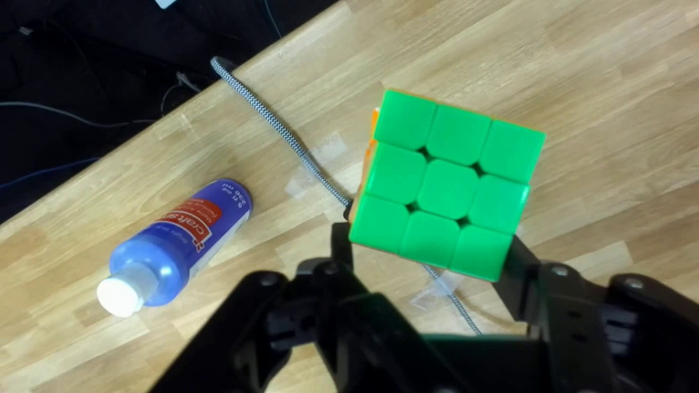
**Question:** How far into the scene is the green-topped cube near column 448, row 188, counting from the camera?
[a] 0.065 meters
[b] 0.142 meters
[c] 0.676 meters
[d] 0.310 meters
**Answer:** b

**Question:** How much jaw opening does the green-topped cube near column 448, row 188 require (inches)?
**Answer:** 0.7 inches

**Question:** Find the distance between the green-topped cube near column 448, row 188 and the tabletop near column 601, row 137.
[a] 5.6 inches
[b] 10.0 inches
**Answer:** b

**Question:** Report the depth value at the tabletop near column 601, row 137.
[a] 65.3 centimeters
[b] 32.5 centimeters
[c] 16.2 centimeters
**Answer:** b

